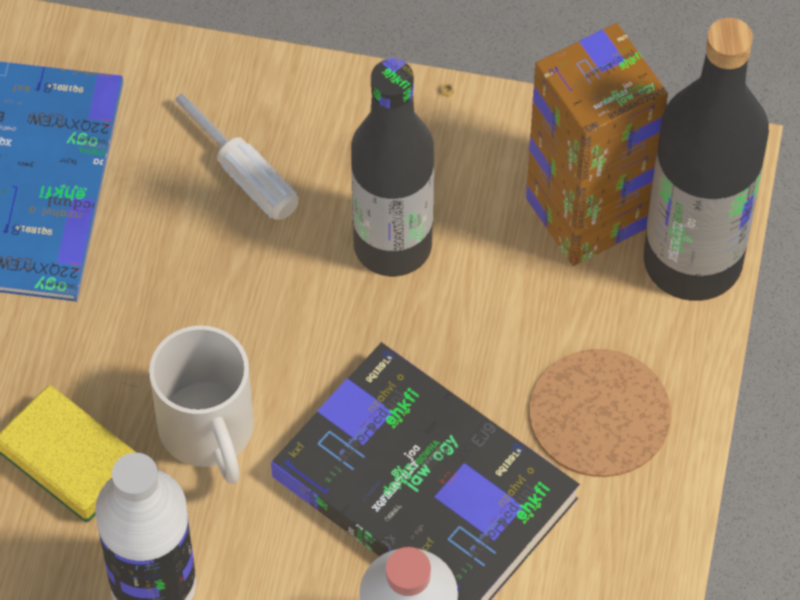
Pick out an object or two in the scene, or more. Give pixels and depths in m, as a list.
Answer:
- screwdriver [247,167]: 2.388 m

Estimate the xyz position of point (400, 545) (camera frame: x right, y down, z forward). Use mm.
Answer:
(0, 174, 2238)

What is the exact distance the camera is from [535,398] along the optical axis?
2317 millimetres

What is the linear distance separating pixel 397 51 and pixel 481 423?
3.514 feet

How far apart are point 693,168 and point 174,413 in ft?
1.324

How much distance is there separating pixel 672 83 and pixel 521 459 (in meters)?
1.079

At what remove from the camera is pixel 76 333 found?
2.348m

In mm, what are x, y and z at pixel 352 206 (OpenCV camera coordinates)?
(-35, -69, 2331)

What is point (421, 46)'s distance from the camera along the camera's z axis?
329.8 centimetres

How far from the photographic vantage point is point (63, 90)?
2.439m

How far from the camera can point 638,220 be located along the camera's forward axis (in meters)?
2.370

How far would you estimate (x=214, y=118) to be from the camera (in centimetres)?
243.8

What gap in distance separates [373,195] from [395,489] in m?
0.212

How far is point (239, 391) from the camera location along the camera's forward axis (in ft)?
7.309

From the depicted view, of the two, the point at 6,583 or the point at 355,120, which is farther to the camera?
the point at 355,120

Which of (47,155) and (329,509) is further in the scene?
(47,155)

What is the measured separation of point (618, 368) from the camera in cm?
232.9
